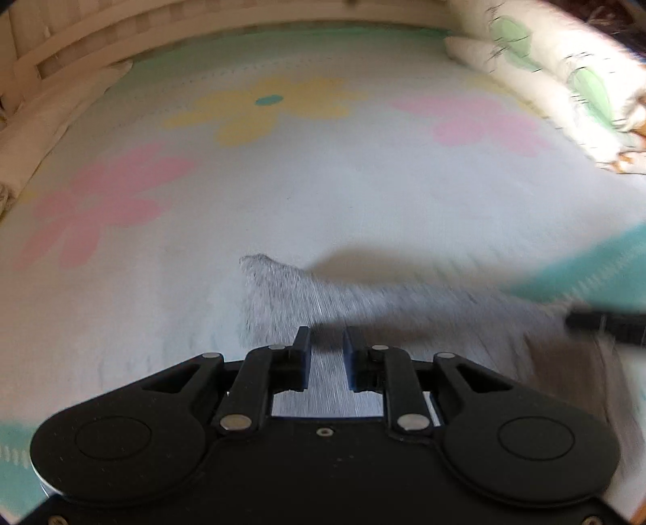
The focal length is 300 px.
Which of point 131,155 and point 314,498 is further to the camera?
point 131,155

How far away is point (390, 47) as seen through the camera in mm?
687

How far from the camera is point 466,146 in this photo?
36.2cm

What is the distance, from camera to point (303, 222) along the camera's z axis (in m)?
0.263

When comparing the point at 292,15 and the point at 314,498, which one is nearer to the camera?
the point at 314,498

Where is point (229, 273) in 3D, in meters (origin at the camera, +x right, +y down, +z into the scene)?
(-0.080, 0.006, 0.230)

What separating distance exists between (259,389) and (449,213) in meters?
0.258

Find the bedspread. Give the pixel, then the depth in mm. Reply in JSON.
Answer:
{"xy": [323, 194], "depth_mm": 288}

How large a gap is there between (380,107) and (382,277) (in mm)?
327

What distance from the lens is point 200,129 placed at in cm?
38.0

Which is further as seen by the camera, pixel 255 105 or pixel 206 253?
pixel 255 105

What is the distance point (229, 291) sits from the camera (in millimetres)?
219

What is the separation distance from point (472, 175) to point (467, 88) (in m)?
0.367

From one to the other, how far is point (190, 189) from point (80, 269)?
0.496 ft

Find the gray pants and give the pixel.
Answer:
(323, 299)

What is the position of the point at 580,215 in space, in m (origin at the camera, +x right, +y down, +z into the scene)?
(0.341, -0.068, 0.292)

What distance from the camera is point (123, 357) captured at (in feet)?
0.597

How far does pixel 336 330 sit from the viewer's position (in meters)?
0.163

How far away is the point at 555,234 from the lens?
0.873ft
